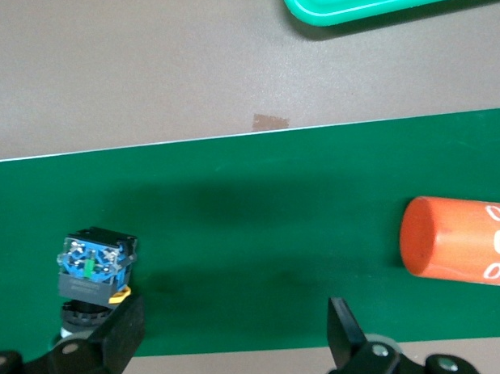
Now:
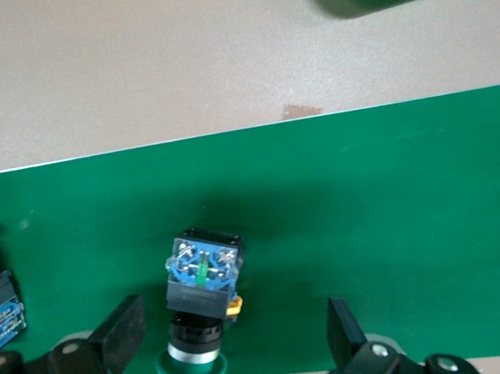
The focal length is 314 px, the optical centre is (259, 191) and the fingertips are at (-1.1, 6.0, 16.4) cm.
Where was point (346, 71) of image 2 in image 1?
[312, 87]
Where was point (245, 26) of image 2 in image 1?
[223, 40]
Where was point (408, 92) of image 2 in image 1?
[366, 110]
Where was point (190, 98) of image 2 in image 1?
[170, 102]
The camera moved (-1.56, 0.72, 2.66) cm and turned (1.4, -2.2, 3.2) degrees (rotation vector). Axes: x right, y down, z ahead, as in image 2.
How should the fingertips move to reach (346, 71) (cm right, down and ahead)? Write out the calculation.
Same point in image 1: (312, 87)
Lens distortion: small
Corrected for the turn = (312, 87) rotated by (-1.4, 2.2, -3.2) degrees = (318, 92)
Disparity in x = 318 - 346 = -28 px
Pixels from centre = 318 - 259 = 59 px
Depth = (focal length * move right - pixels from centre * move ahead) / disparity = (314 * (-1.56) - 59 * 2.66) / (-28) = (-489.84 - 156.94) / (-28) = -646.78 / (-28) = 23.1 cm
Right of the camera = (x - centre x) * depth / focal length = (346 - 259) * 23.1 / 314 = 6.4 cm
Down from the camera = (y - centre y) * depth / focal length = (71 - 191) * 23.1 / 314 = -8.8 cm
Offset = (right, down, depth) - fingertips = (6.4, -8.8, 23.1) - (-1.1, 6.0, 16.4) = (7.5, -14.8, 6.7) cm
Would closing now pinch that exact spot? no
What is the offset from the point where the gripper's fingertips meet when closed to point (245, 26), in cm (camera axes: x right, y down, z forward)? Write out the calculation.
Same point in image 1: (223, 40)
Lens distortion: small
Corrected for the turn = (223, 40) rotated by (-1.4, 2.2, -3.2) degrees = (227, 52)
Disparity in y = 52 - 26 = 26 px
Pixels from centre = 52 - 191 = -139 px
Depth = (focal length * move down - pixels from centre * move ahead) / disparity = (314 * 0.72 - (-139) * 2.66) / 26 = (226.08 - (-369.74)) / 26 = 595.82 / 26 = 22.9 cm
Right of the camera: about -1.0 cm
Down from the camera: about -12.2 cm
Offset = (right, down, depth) - fingertips = (-1.0, -12.2, 22.9) - (-1.1, 6.0, 16.4) = (0.1, -18.2, 6.5) cm
Would closing now pinch that exact spot? no
